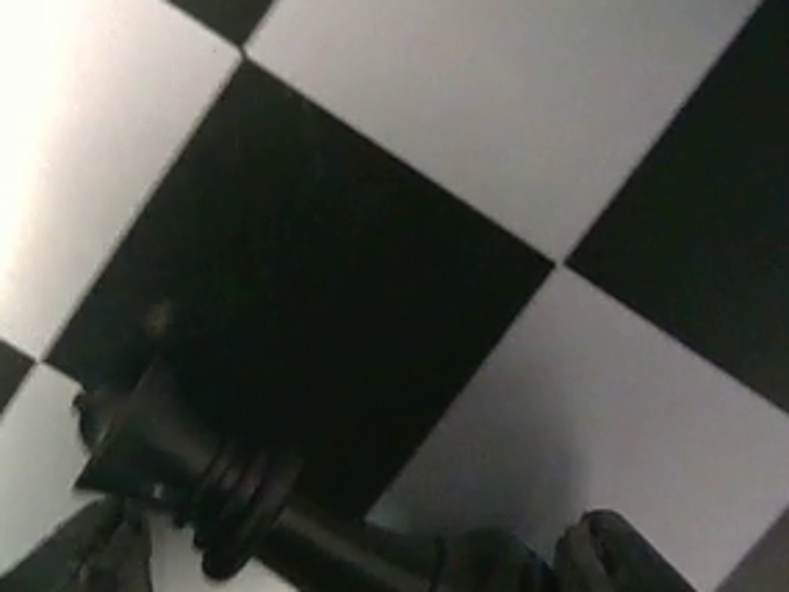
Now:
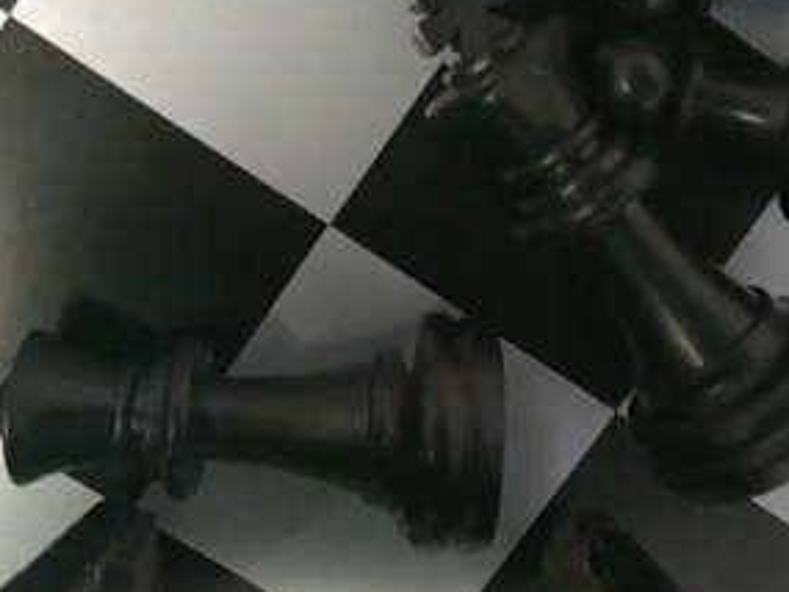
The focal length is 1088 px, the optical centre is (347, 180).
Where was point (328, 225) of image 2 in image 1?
out of view
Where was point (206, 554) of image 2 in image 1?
[328, 108]
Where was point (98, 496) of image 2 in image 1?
on the gripper
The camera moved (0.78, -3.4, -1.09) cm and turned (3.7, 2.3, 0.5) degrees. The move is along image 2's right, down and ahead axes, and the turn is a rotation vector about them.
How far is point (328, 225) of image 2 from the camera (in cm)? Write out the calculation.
In image 1: out of view, so can't triangulate
Depth ≈ 9.3 cm
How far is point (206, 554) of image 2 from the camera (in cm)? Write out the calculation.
In image 1: (328, 108)
Lens distortion: small
With the camera's turn undone = (328, 108) rotated by (-3.7, -2.3, -0.5) degrees = (284, 179)
Disparity in y = 179 - 554 = -375 px
Pixels from centre = 179 - 180 = -1 px
Depth = (focal length × move down - pixels from centre × move ahead) / disparity = (1088 × (-3.4) - (-1) × (-1.09)) / (-375) = (-3699.2 - 1.09) / (-375) = -3700.29 / (-375) = 9.9 cm
